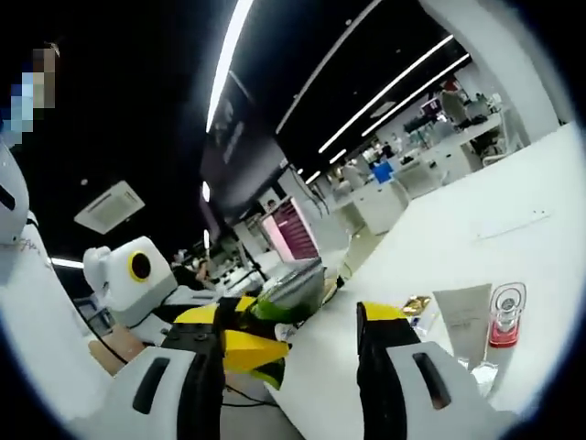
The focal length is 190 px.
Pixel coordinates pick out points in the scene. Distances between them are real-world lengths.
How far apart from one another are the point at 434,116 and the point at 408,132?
3.653 ft

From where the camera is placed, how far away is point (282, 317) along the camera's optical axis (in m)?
0.10

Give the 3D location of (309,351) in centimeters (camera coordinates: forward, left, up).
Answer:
(42.9, -5.3, -34.6)

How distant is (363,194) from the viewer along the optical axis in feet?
9.33

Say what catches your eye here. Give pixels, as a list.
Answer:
- white tube (467, 321)

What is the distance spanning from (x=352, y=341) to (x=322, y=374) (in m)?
0.11

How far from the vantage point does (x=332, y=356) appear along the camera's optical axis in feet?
1.20

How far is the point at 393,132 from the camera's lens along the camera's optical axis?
4.82 m

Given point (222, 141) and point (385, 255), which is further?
point (385, 255)

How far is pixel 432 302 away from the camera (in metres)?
0.31

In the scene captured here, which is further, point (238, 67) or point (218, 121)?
point (238, 67)

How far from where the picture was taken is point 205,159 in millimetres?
825

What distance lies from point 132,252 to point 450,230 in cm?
75.6

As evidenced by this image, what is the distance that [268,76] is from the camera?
2.16 metres

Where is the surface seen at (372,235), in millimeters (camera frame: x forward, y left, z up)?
(3263, -1480, -253)

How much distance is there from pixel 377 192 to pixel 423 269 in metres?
2.41

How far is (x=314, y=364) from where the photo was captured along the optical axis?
369 millimetres

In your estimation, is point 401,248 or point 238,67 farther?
point 238,67
